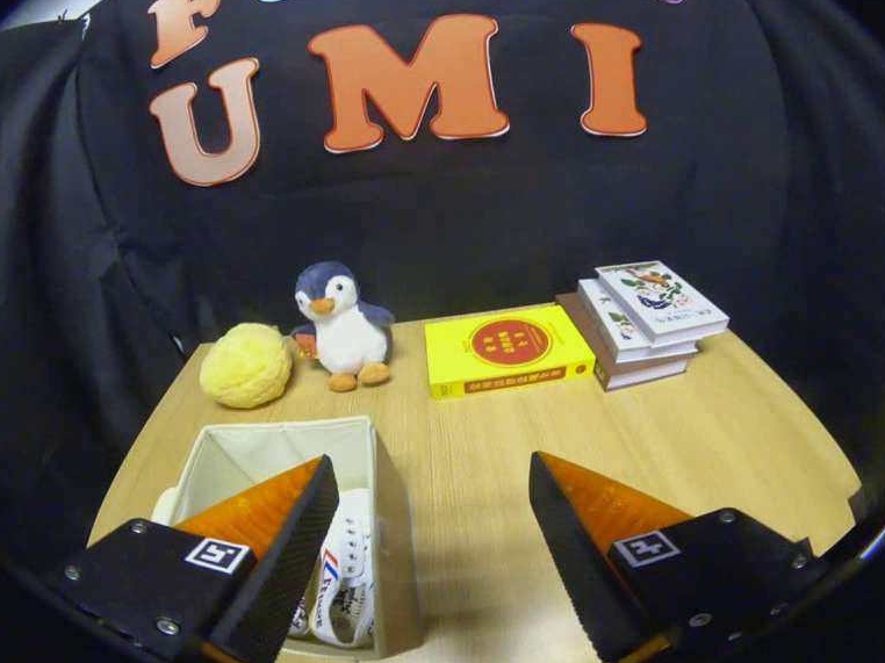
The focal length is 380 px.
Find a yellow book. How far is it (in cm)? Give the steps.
Location: (506, 351)
Opposite edges: (429, 361), (583, 338)
Size in the image = √((583 - 429)² + (361 - 338)²) = 156 px
Actual size ≈ 25.7 cm
Depth = focal length × actual size / size in the image = 380 × 25.7 / 156 = 62.6 cm
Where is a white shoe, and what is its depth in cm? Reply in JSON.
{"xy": [346, 570], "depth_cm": 29.7}
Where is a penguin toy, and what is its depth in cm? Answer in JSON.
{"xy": [344, 326], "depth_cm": 58.8}
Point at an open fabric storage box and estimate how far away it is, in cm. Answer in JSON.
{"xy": [358, 454], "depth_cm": 34.1}
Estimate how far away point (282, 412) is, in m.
0.56
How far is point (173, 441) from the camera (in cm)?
48.7
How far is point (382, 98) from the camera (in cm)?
61.3
